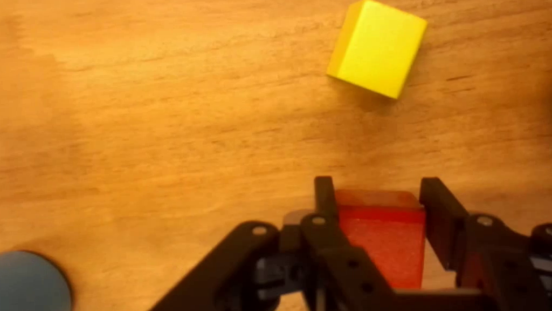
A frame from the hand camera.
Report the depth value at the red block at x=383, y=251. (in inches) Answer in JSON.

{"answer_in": 6.1}

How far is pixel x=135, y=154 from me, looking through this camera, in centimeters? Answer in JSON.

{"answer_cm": 21.6}

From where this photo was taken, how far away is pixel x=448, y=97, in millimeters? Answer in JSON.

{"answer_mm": 188}

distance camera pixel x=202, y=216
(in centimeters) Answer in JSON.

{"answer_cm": 21.8}

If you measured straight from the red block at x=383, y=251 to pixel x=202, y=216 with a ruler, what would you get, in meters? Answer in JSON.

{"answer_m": 0.104}

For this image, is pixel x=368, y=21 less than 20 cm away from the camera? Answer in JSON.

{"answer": true}

